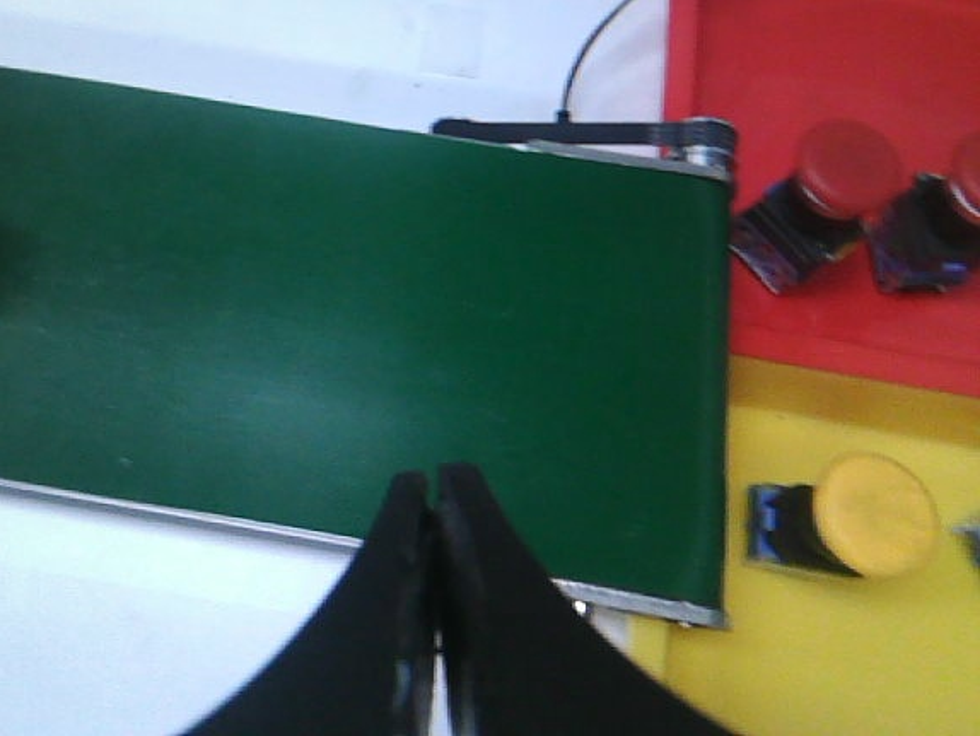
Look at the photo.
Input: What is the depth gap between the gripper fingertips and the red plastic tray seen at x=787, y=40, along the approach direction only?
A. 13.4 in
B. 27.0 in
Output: A
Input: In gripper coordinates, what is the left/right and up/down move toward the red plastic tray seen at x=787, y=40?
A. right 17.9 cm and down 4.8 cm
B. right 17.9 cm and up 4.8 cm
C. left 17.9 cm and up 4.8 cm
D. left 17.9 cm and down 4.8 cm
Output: B
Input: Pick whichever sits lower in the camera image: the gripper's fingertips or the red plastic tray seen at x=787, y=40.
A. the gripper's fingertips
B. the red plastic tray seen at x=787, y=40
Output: A
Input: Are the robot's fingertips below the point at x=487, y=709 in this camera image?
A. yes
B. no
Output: B
